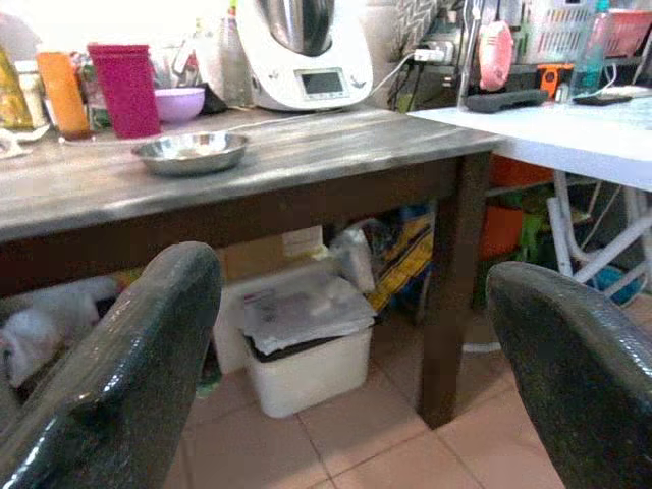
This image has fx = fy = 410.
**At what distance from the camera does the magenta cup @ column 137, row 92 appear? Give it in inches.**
29.2

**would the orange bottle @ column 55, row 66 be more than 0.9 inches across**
Yes.

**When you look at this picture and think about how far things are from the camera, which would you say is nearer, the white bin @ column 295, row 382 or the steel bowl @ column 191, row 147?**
steel bowl

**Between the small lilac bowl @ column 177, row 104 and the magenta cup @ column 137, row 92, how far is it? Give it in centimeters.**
12.7

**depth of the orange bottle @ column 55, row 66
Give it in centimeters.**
72.0

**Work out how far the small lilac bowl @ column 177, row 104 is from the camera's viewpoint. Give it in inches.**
34.0

